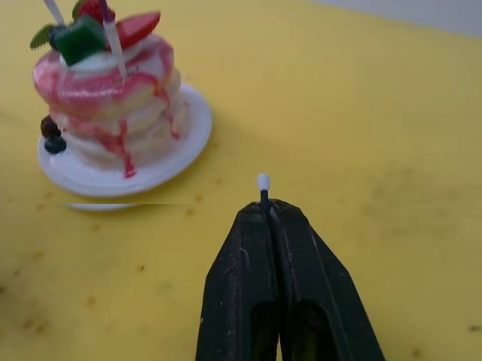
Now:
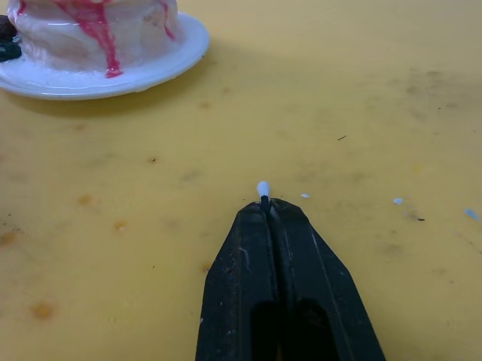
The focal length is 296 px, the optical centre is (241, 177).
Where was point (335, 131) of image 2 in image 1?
hidden
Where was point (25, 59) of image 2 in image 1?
[69, 152]
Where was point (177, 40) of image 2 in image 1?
[182, 137]
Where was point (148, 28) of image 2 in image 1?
[157, 138]
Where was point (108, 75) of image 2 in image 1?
[125, 175]
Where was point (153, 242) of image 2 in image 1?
[142, 329]
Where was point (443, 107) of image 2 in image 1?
[402, 213]
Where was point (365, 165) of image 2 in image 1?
hidden
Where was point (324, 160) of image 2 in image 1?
hidden
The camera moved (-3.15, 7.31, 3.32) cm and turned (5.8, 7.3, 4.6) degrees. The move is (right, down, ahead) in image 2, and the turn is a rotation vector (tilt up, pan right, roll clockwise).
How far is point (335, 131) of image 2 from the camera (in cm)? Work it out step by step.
Same point in image 1: hidden, so can't triangulate
Depth ~ 14.1 cm
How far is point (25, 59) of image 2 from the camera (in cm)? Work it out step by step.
Same point in image 1: (69, 152)
Lens distortion: small
With the camera's turn undone = (69, 152) rotated by (-5.8, -7.3, -4.6) degrees = (14, 198)
Shift in y = 198 - 59 = 139 px
Pixels from centre = 198 - 177 = 21 px
Depth = (focal length * move down - pixels from centre * move ahead) / shift = (296 * 7.31 - 21 * 3.32) / 139 = (2163.76 - 69.72) / 139 = 2094.04 / 139 = 15.1 cm
